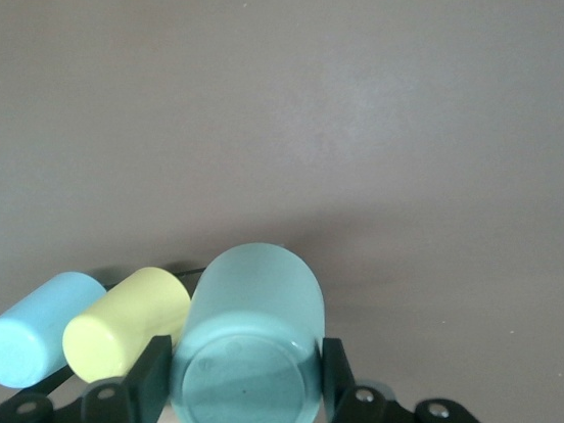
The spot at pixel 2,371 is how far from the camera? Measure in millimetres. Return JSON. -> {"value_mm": 298}
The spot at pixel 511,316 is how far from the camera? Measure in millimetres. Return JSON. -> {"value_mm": 409}
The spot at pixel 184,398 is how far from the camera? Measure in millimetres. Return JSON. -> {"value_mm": 134}
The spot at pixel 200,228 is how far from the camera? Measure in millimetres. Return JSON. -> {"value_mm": 430}
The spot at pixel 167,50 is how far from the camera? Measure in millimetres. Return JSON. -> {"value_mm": 411}
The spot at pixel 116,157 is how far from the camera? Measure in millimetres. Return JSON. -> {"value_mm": 430}
